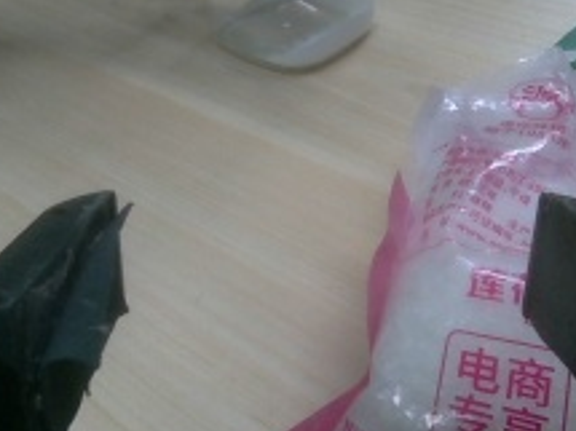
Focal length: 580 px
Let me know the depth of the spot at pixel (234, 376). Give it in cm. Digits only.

17.1

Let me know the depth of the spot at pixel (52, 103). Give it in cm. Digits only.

26.5

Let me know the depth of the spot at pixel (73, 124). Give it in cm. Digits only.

25.4

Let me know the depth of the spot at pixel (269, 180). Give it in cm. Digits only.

22.4

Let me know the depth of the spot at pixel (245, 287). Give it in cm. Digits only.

19.2

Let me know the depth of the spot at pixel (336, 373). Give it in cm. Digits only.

17.0

